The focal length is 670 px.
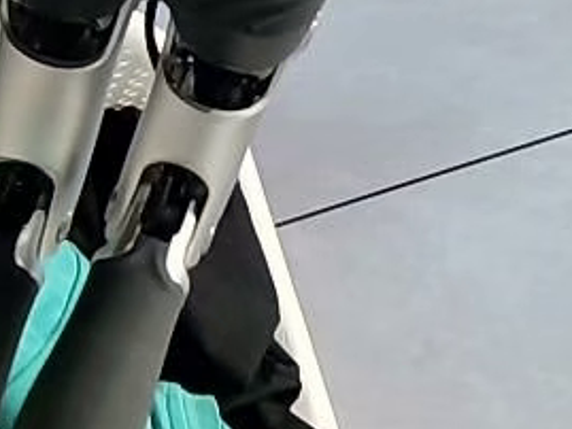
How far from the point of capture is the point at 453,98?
0.69 m

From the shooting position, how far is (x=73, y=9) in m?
0.07

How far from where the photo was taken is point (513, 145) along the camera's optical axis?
2.158 ft

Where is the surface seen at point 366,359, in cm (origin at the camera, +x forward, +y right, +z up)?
(43.4, 5.0, -9.0)

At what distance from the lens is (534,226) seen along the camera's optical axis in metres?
0.63

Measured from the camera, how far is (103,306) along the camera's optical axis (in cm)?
8.8

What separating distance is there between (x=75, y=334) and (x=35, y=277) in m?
0.02

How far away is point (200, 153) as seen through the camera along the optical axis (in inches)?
3.82

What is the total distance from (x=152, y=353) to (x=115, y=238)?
1.7cm

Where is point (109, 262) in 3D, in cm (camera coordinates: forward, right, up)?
(9.3, -2.5, -0.7)

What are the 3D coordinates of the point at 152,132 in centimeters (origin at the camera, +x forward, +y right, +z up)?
(9.6, -2.0, 1.2)

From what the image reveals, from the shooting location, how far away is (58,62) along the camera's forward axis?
0.267 feet

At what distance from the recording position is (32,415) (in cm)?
8.2

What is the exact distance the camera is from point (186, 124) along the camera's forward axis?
0.09m
